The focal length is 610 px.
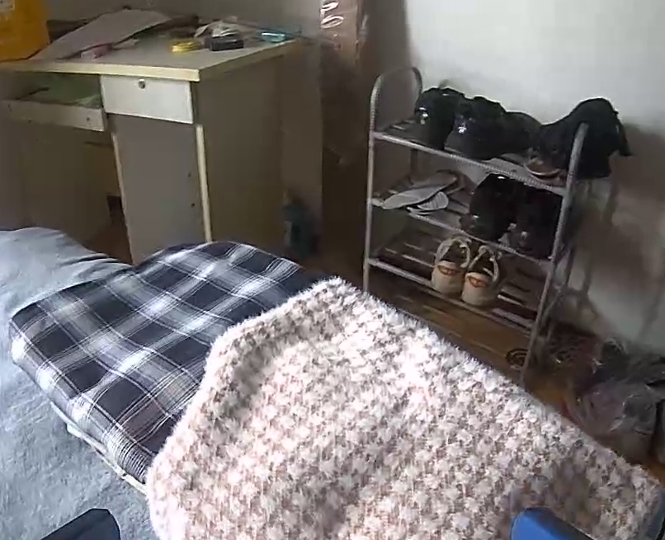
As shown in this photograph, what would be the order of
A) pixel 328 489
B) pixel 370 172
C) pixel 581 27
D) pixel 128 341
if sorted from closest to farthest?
1. pixel 328 489
2. pixel 128 341
3. pixel 581 27
4. pixel 370 172

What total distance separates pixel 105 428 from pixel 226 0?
1.43m

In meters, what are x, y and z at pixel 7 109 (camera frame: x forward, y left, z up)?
(1.520, 0.911, 0.493)

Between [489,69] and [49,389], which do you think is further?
[489,69]

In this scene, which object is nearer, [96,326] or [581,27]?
[96,326]

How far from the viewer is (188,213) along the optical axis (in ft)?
5.53

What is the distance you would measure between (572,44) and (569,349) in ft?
2.29

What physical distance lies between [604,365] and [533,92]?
24.98 inches

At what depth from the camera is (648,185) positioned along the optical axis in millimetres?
1202

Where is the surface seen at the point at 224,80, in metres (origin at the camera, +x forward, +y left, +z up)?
(1.233, 0.222, 0.407)

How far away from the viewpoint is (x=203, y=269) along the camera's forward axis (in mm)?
554

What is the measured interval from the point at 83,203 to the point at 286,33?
97.7 cm

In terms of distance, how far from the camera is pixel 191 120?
1.21m

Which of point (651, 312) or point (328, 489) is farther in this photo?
point (651, 312)

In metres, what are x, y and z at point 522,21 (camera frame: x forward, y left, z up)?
(1.211, -0.410, 0.557)

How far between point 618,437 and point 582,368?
197mm

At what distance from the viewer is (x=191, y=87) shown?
3.823 feet

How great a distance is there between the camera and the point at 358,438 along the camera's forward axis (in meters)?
0.32

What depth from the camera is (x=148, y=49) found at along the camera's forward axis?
51.18 inches

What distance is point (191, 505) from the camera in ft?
1.00

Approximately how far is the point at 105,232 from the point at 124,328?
1648 mm

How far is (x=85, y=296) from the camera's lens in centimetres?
52.7

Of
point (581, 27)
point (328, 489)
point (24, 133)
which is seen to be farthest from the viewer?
point (24, 133)
